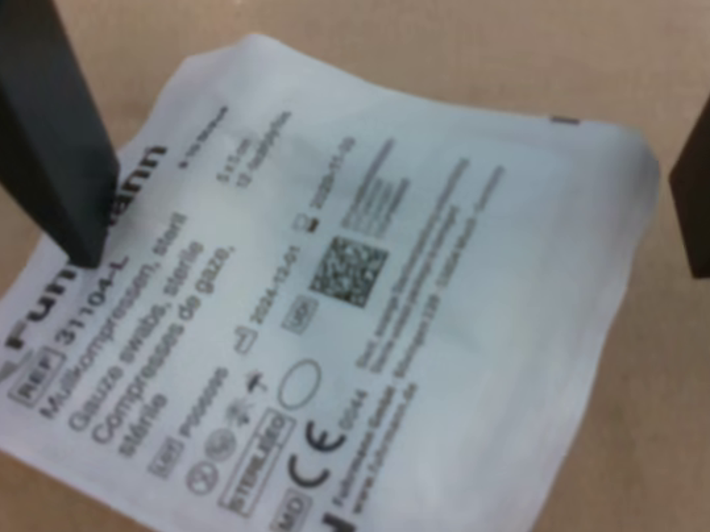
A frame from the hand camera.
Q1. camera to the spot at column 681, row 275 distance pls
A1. roughly 14.6 cm

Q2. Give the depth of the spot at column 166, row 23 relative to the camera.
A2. roughly 16.0 cm

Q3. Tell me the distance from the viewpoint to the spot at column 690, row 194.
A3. roughly 12.0 cm

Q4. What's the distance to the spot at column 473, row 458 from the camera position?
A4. roughly 9.3 cm

